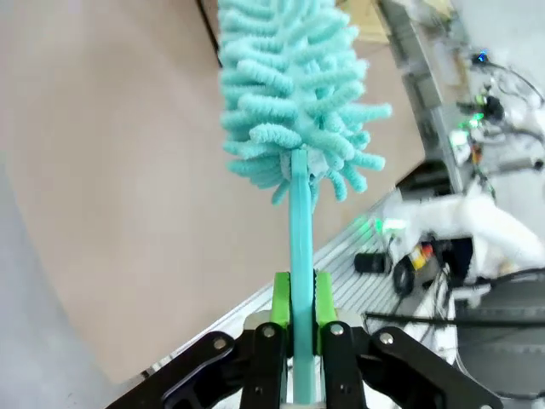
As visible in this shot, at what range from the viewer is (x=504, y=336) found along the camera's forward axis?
2.395 metres

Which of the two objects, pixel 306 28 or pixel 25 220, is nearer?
pixel 306 28

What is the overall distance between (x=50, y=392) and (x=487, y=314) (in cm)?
390.9

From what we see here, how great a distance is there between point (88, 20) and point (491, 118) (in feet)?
3.642

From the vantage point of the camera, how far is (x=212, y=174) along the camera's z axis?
1.671 ft

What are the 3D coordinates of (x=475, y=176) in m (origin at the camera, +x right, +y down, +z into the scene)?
(1.595, -0.254, 2.070)

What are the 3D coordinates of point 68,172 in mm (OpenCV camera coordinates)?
(-283, -50, 361)

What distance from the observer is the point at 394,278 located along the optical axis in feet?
3.694

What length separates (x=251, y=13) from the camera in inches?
5.26

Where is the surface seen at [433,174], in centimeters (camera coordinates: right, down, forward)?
(130.8, -28.3, 228.0)

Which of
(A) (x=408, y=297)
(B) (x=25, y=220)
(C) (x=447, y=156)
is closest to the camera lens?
(B) (x=25, y=220)

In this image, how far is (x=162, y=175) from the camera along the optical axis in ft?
1.487

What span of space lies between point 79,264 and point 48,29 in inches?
14.31

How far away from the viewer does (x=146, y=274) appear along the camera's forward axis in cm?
42.7

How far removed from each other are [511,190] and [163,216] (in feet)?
12.470

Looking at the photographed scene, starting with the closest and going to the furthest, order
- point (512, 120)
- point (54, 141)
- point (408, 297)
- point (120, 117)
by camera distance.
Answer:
point (54, 141), point (120, 117), point (512, 120), point (408, 297)

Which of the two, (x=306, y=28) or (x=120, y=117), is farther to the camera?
(x=120, y=117)

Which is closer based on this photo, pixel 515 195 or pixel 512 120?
pixel 512 120

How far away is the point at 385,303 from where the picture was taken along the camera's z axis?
42.44 inches

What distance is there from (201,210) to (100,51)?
0.311 metres

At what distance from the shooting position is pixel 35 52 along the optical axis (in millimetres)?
316

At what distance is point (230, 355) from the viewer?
0.313 feet

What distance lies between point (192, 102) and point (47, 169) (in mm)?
261
